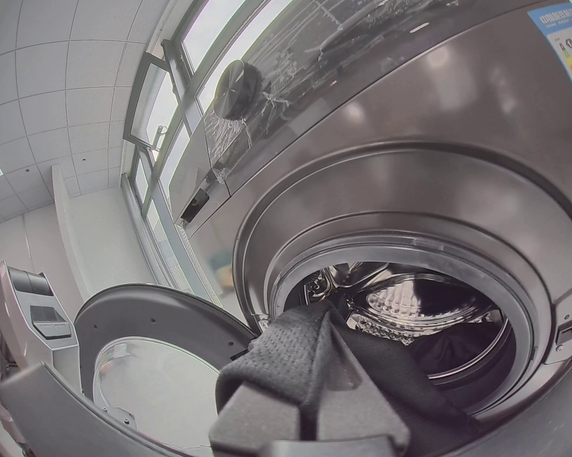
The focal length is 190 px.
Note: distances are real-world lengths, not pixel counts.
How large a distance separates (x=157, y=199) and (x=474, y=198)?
3007 mm

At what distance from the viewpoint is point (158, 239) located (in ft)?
9.78

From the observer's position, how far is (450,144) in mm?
83

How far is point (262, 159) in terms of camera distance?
0.560 feet

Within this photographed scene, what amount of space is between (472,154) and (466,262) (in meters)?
0.07

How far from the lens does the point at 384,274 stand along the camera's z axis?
444 millimetres

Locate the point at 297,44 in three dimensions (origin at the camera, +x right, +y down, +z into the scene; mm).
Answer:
(6, -139, 108)

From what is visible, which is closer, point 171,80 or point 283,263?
point 283,263

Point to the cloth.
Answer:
[303, 366]

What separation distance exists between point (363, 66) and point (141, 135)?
3.14 meters

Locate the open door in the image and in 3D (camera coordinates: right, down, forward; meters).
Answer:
(147, 345), at (-0.232, 0.197, 0.253)

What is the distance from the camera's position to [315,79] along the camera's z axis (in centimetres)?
11.2

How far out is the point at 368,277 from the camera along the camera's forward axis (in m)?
0.48

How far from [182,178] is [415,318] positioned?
0.64 metres

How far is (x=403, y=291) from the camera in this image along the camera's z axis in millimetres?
432

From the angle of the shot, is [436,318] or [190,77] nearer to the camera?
[436,318]

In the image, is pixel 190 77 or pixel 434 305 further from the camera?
pixel 190 77

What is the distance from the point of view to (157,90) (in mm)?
1617

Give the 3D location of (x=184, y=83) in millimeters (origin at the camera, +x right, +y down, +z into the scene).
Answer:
(-924, -1255, 1318)

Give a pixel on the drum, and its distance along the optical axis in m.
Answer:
(421,316), 0.423 m
